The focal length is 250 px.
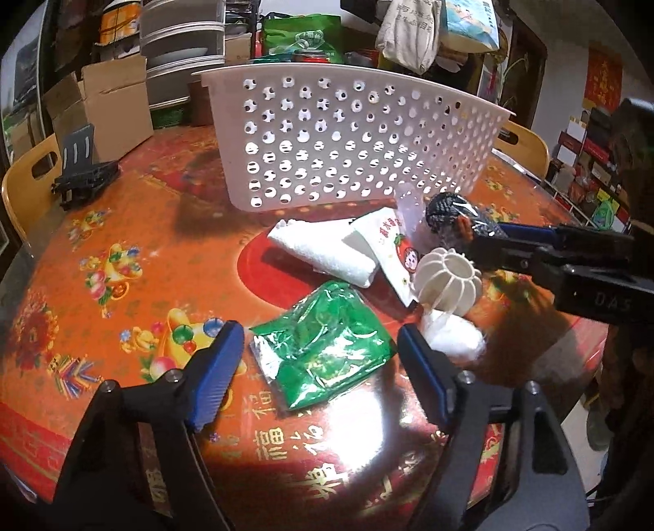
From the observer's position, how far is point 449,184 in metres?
0.230

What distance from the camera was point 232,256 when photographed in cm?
17.4

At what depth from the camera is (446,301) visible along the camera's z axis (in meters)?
0.127

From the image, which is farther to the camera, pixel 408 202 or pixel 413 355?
pixel 408 202

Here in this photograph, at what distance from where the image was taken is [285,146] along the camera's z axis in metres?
0.160

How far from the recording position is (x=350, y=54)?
95.6 cm

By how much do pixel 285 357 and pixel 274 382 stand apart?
1.4 cm

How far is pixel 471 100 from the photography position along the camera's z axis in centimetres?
15.4

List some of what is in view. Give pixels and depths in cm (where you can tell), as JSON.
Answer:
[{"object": "white ribbed ball", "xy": [448, 282], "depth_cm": 12.6}, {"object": "green foil packet", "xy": [323, 351], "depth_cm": 11.3}, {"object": "white perforated basket", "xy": [348, 143], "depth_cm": 17.2}, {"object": "white printed pouch", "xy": [388, 245], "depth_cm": 14.9}, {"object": "folded white cloth", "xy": [323, 249], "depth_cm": 15.1}, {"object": "black phone stand", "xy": [82, 172]}]

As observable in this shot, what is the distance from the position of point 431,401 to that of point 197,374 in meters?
0.081

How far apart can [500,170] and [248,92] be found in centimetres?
50.2

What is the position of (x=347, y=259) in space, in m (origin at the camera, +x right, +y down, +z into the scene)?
(0.016, 0.000, 0.146)

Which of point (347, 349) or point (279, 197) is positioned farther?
point (279, 197)

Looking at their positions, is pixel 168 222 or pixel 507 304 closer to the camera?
pixel 507 304

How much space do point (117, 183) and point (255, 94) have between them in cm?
29.3

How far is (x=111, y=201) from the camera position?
0.229 metres

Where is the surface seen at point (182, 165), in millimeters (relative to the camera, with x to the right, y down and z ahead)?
(-192, -130, 294)

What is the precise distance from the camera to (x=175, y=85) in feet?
1.399
